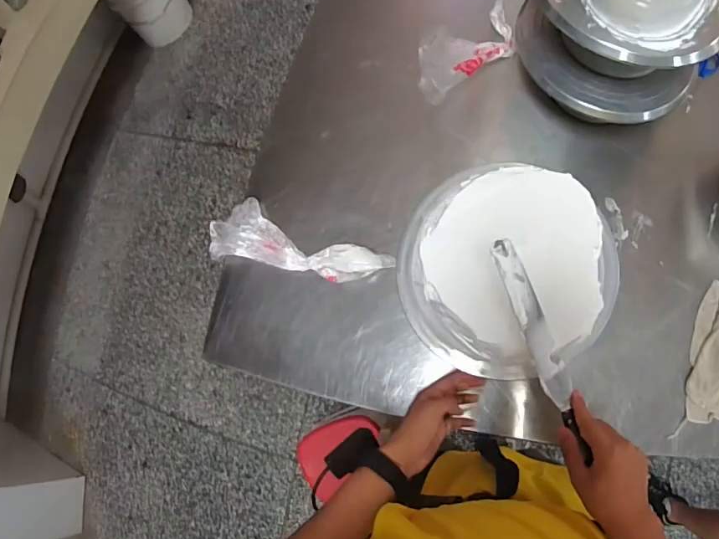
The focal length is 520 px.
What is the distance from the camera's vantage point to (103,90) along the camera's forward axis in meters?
1.966

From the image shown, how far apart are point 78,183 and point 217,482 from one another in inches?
50.88

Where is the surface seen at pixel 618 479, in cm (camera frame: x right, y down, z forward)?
(24.2, 21.7, 43.3)

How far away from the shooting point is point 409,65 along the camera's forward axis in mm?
849

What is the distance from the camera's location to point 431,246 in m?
0.574

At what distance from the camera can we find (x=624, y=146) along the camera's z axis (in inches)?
30.95

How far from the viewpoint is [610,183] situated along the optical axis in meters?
0.768

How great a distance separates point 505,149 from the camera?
31.65 inches

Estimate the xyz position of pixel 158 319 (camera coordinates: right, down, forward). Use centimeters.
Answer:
(-70.4, 18.4, 169.0)

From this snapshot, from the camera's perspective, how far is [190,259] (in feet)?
5.605

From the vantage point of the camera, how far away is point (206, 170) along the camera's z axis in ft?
5.777

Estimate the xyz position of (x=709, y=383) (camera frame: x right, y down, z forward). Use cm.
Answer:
(51.8, 19.4, 64.0)

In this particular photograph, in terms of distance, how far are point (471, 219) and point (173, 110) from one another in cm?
165.1

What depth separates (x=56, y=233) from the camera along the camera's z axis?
1.838m

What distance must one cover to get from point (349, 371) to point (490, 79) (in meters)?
0.535

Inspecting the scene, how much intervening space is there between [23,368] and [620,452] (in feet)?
6.727
